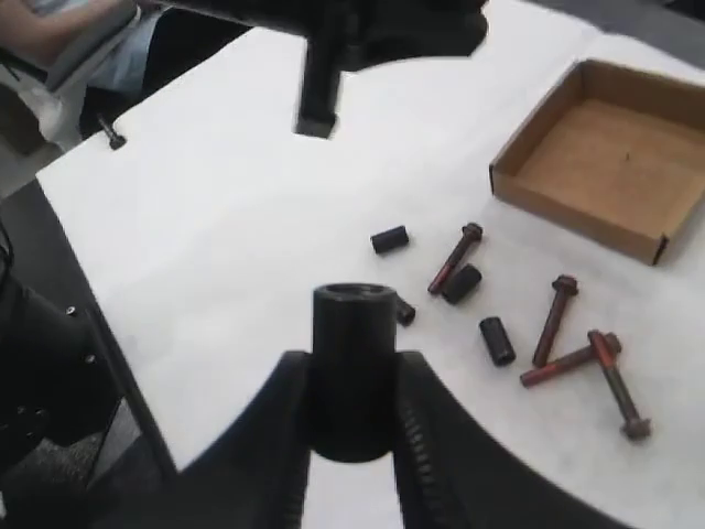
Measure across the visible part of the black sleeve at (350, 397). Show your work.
Physical span ~ 3.6 cm
Edge pixels: (350, 462), (352, 283)
Span in the image = sqrt((352 - 350)**2 + (462 - 283)**2) = 179 px
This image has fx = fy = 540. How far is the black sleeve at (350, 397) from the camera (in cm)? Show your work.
Distance = focal length * physical span / span in the image = 540 * 3.6 / 179 = 10.9 cm
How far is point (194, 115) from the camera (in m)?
0.712
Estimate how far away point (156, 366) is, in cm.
50.1
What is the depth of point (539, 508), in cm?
6.4
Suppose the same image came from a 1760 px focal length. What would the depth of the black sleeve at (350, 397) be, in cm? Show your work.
Distance = focal length * physical span / span in the image = 1760 * 3.6 / 179 = 35.4 cm
